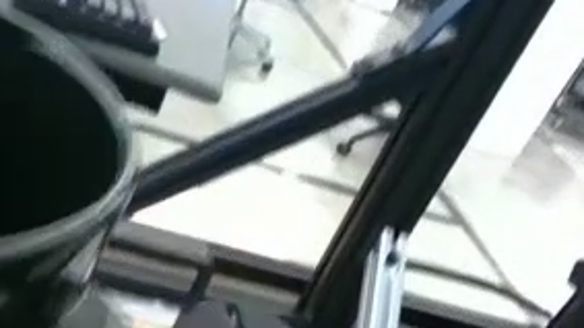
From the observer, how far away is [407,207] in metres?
0.463

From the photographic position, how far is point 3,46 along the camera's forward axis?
148mm

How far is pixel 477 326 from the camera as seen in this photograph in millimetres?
579

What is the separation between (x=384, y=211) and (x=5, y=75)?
0.343 meters

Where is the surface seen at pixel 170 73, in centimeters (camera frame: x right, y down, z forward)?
(-12.9, -9.5, 69.7)

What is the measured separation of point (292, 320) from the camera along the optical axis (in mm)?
513

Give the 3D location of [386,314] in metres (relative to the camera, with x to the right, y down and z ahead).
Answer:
(0.060, 0.099, 0.447)

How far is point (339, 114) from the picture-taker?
42.2 cm

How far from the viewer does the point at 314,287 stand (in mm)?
516

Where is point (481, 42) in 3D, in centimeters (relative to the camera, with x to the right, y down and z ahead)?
(10.7, -7.0, 41.9)

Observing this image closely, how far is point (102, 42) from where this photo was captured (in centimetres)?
68.4

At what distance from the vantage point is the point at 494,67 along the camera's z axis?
1.402 ft

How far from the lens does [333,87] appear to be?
16.70 inches
